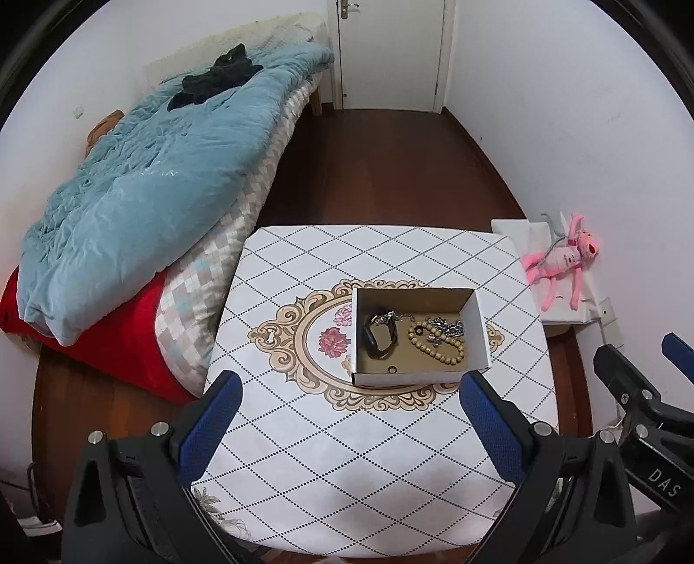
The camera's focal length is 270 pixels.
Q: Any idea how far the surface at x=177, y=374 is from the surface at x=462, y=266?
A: The segment joining the surface at x=177, y=374 and the surface at x=462, y=266 has a length of 56.6 centimetres.
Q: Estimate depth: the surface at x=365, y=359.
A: The range from the camera to the surface at x=365, y=359 is 38.0 centimetres.
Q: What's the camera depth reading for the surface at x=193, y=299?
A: The surface at x=193, y=299 sits 42.4 centimetres from the camera.
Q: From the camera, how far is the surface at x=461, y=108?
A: Along the camera's viewing axis, the surface at x=461, y=108 is 150.6 centimetres out.
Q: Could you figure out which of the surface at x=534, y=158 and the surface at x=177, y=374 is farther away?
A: Between the surface at x=534, y=158 and the surface at x=177, y=374, the one lying at greater depth is the surface at x=534, y=158.
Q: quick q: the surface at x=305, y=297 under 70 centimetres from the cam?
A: Yep.
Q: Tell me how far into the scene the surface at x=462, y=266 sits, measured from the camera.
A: The estimated depth of the surface at x=462, y=266 from the camera is 46.3 centimetres.
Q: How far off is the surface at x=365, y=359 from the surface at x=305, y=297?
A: The segment joining the surface at x=305, y=297 and the surface at x=365, y=359 has a length of 14.4 centimetres.
